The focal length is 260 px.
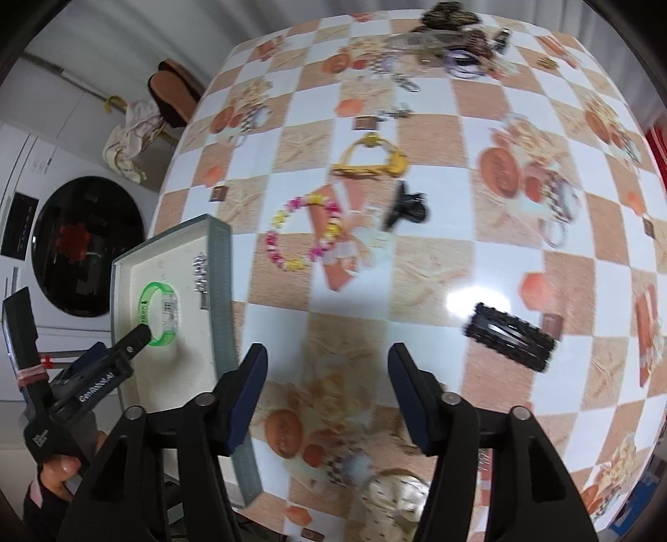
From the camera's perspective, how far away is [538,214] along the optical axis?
0.152 metres

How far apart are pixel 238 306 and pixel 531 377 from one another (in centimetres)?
26.1

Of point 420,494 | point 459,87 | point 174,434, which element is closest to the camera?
point 174,434

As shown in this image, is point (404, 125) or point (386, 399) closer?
point (386, 399)

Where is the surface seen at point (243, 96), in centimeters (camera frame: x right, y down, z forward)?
(-12.0, -27.2, 28.2)

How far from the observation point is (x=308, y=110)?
239mm

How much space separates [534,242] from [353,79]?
0.841 feet

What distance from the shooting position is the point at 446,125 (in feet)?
0.612

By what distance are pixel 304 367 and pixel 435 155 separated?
212 millimetres

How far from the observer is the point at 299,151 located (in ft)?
0.766

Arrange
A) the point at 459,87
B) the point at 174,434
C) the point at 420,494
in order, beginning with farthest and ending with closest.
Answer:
the point at 459,87
the point at 420,494
the point at 174,434

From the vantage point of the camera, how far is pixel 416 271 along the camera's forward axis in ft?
0.600

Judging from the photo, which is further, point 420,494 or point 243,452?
point 243,452

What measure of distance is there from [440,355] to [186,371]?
0.811 feet

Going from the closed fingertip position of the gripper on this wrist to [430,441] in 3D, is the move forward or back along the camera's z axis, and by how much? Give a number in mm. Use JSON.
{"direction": "back", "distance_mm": 67}

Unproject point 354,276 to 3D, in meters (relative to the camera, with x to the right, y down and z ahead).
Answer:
(0.022, -0.006, 0.198)

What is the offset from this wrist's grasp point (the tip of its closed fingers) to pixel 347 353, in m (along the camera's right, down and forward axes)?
(0.014, 0.017, 0.063)

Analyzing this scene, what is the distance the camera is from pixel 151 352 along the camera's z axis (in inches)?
10.29

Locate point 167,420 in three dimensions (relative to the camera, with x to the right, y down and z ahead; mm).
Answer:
(-54, 46, 65)

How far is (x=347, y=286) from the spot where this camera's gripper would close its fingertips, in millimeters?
80

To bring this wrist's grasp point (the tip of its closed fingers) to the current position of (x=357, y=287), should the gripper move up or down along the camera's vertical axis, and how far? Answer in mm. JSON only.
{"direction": "up", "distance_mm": 34}

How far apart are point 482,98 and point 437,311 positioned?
0.227 metres

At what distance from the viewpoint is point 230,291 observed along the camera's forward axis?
23.3cm

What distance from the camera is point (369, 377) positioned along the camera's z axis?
0.603 ft

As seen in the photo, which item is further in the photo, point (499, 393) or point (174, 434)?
point (499, 393)

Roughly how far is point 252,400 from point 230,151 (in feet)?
0.937

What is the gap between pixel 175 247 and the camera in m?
0.267
